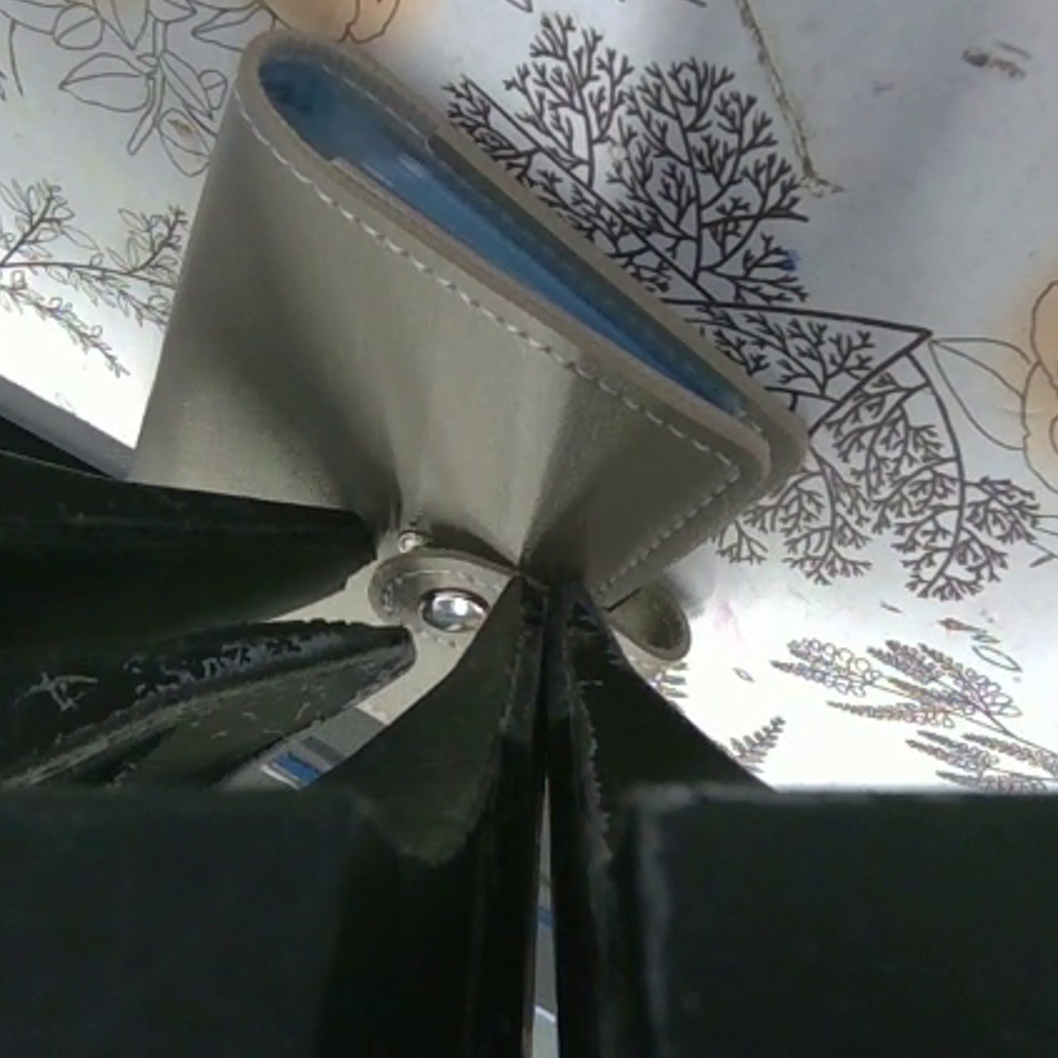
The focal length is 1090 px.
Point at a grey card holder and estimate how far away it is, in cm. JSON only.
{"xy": [428, 371], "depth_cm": 13.1}
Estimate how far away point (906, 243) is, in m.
0.11
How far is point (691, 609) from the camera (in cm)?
16.1
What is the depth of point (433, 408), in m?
0.14
